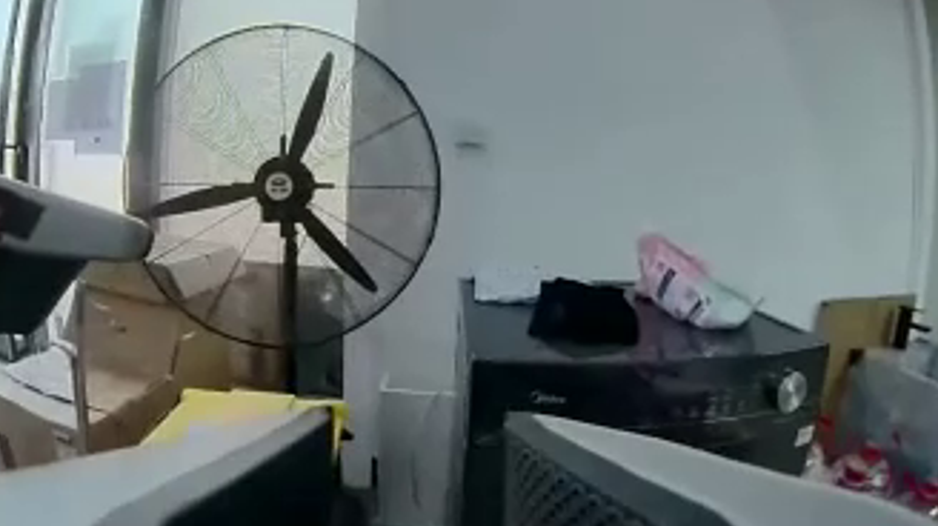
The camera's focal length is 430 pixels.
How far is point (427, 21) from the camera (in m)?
1.249
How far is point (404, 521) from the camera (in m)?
1.160
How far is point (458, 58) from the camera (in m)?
1.252
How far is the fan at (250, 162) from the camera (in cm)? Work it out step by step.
Real size ≈ 75.1 cm
Edge pixels: (158, 93), (408, 280)
Size in the image = √((408 − 158)² + (280 − 93)²) = 312 px
Depth = focal length × real size ÷ size in the image = 430 × 75.1 ÷ 312 = 103.5 cm
